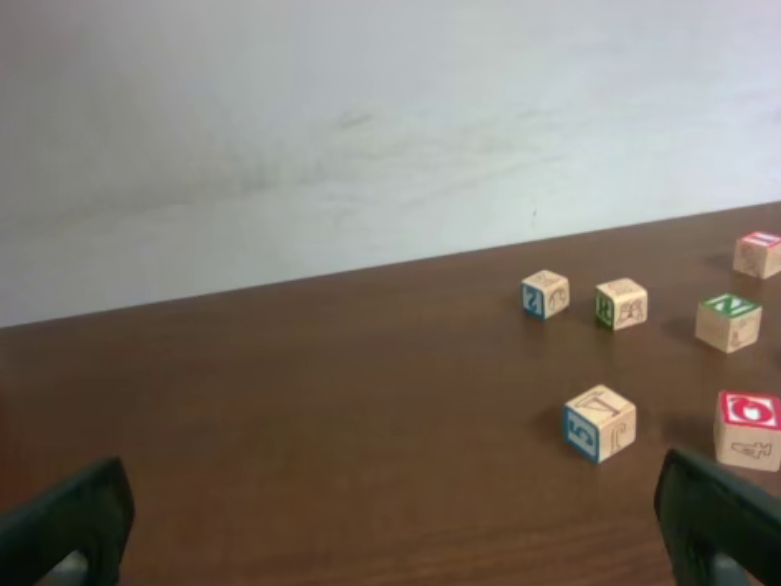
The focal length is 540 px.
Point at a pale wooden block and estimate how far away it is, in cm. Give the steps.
Location: (600, 411)
Opposite edges: (568, 441), (631, 403)
Size in the image = √((631 − 568)² + (441 − 403)²) = 74 px
Real size ≈ 4.6 cm
Depth = focal length × real size / size in the image = 540 × 4.6 / 74 = 33.6 cm
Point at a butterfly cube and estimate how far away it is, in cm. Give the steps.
Location: (728, 314)
Opposite edges: (718, 349), (737, 298)
Size in the image = √((737 − 718)² + (349 − 298)²) = 54 px
Real size ≈ 4.0 cm
Depth = focal length × real size / size in the image = 540 × 4.0 / 54 = 40.0 cm
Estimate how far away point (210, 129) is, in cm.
57.0
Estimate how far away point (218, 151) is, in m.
0.58
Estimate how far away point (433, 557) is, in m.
0.29
